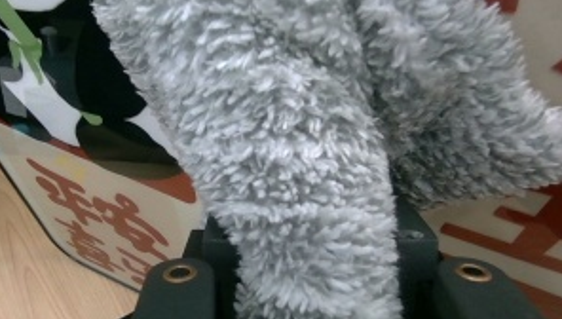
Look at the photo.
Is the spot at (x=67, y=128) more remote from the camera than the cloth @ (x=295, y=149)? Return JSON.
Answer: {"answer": true}
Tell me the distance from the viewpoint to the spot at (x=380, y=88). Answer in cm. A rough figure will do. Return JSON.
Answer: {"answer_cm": 8}
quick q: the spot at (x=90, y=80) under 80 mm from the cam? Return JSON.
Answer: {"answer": false}
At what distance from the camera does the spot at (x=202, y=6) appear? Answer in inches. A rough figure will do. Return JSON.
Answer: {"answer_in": 3}
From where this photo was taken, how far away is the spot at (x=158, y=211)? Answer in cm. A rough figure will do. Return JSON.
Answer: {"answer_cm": 21}
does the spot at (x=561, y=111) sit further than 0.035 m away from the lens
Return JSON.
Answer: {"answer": true}
